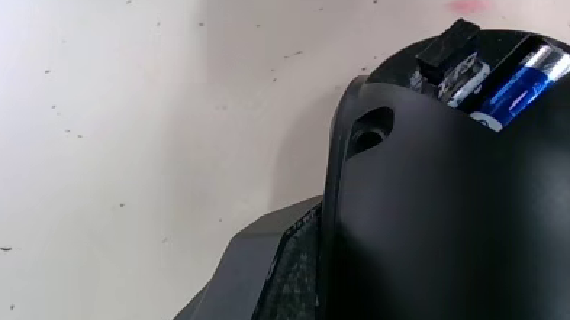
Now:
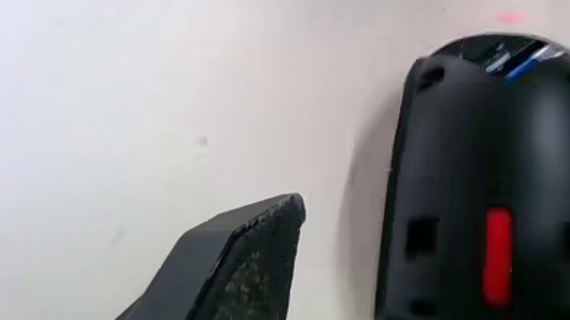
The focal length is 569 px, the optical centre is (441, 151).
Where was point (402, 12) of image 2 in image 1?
[315, 4]
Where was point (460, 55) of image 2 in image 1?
[414, 82]
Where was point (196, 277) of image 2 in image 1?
on the gripper
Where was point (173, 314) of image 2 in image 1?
on the gripper
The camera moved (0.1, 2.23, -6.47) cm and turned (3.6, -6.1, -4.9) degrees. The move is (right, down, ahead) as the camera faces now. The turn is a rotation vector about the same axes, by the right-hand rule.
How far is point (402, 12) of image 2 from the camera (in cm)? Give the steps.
In image 1: (315, 4)
Lens distortion: small
Without the rotation = (315, 4) rotated by (-3.6, 6.1, 4.9) degrees = (390, 36)
Shift in y = 36 - 12 = 24 px
Pixels from centre = 36 - 151 = -115 px
Depth = (focal length × move down - pixels from centre × move ahead) / shift = (569 × 2.23 - (-115) × (-6.47)) / 24 = (1268.87 - 744.05) / 24 = 524.82 / 24 = 21.9 cm
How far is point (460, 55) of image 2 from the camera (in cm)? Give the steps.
In image 1: (414, 82)
Lens distortion: small
Without the rotation = (414, 82) rotated by (-3.6, 6.1, 4.9) degrees = (479, 119)
Shift in y = 119 - 55 = 64 px
Pixels from centre = 119 - 151 = -32 px
Depth = (focal length × move down - pixels from centre × move ahead) / shift = (569 × 2.23 - (-32) × (-6.47)) / 64 = (1268.87 - 207.04) / 64 = 1061.83 / 64 = 16.6 cm
